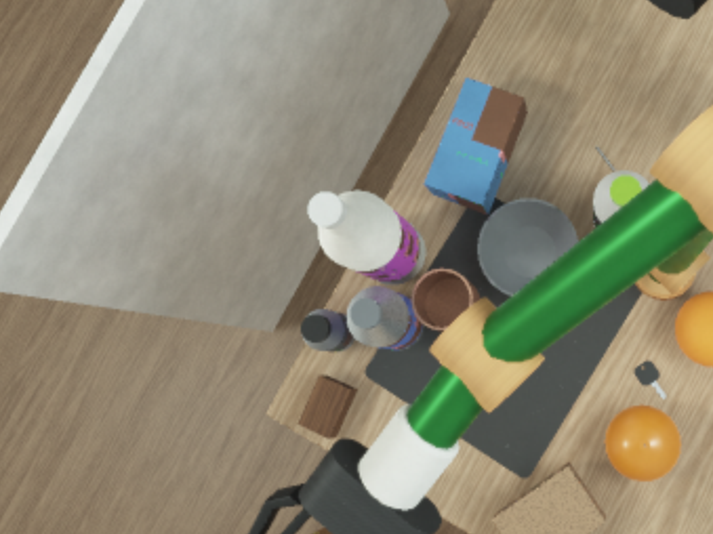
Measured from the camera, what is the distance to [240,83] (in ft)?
4.545

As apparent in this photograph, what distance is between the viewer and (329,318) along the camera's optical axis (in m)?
1.081

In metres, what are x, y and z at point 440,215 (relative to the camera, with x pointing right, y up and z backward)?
(0.097, 0.060, -1.146)

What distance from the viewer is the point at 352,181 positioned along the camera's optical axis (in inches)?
79.71

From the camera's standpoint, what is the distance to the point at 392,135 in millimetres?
2042

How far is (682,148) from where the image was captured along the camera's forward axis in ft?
1.691

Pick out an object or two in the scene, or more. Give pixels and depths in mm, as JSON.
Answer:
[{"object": "block", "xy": [327, 406], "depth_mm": 1118}, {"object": "bottle", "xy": [367, 236], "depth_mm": 935}]

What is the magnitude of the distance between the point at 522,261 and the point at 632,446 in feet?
0.792

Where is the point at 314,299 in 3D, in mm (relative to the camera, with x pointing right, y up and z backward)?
(-84, -66, -2041)

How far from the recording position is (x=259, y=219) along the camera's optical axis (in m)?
1.693

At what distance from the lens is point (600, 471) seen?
3.520ft

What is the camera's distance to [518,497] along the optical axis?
1088 millimetres
